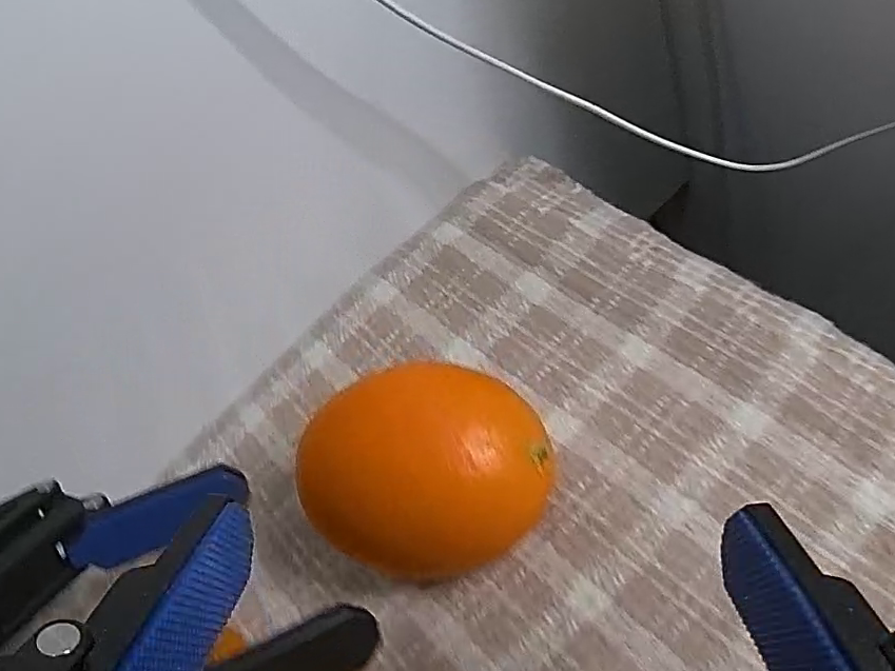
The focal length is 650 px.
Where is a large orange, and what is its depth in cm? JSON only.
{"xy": [426, 467], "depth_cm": 16.3}
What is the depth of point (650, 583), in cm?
17.6
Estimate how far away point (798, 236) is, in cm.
38.1
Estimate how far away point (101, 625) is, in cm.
7.0
